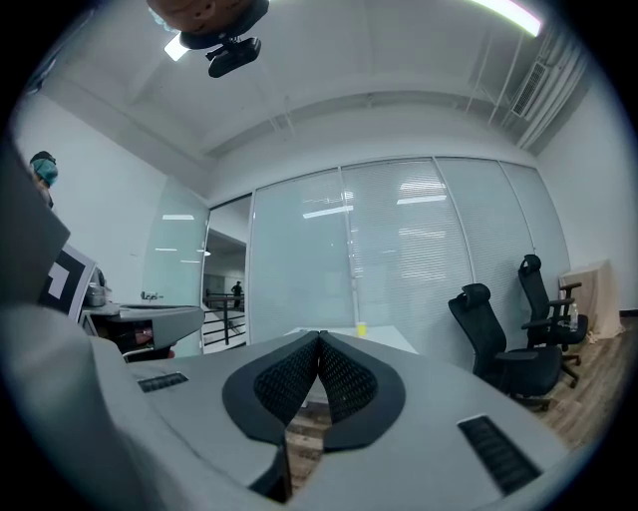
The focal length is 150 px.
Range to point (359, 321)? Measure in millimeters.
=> 1151 mm
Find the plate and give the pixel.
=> not in the image
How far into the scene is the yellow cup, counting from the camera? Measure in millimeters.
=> 908 mm
